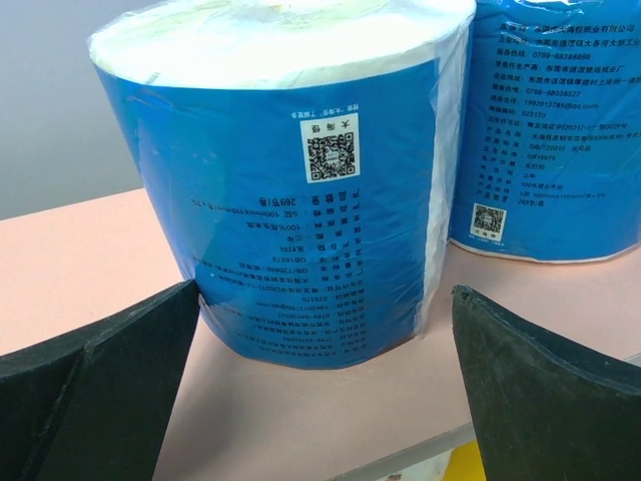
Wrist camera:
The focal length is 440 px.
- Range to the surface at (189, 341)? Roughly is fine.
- 15 cm
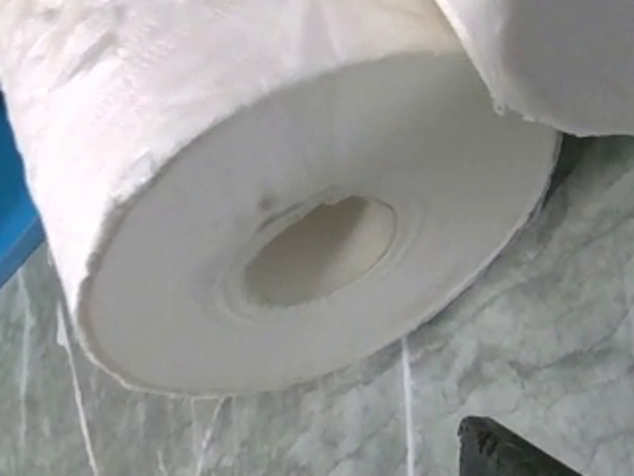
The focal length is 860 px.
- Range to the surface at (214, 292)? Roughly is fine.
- 18 cm
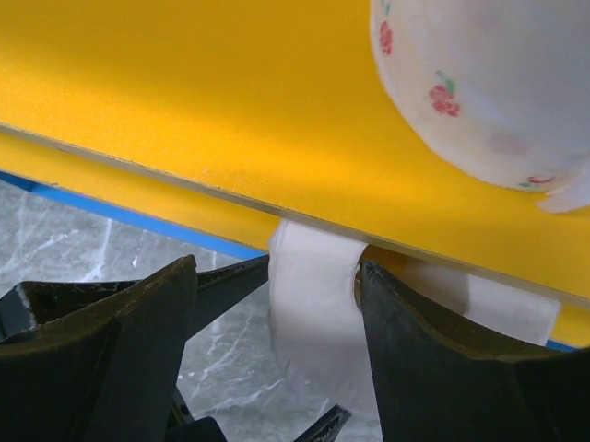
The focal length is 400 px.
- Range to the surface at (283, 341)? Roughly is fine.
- 17 cm
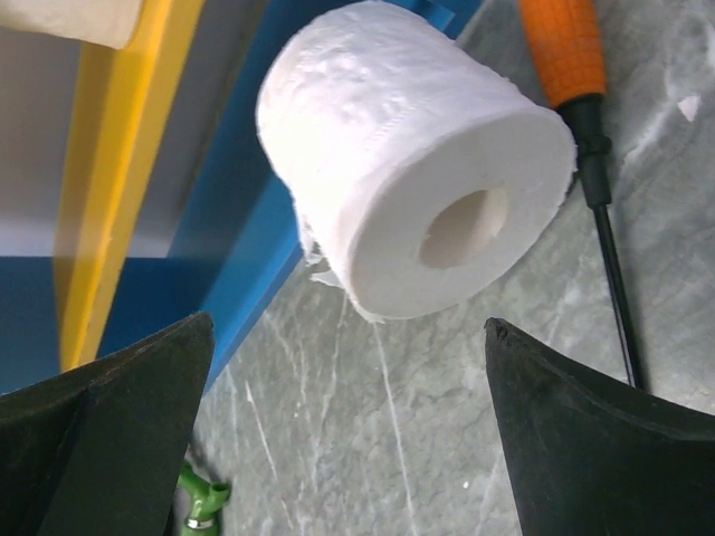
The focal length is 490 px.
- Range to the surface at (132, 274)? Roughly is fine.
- 62 cm
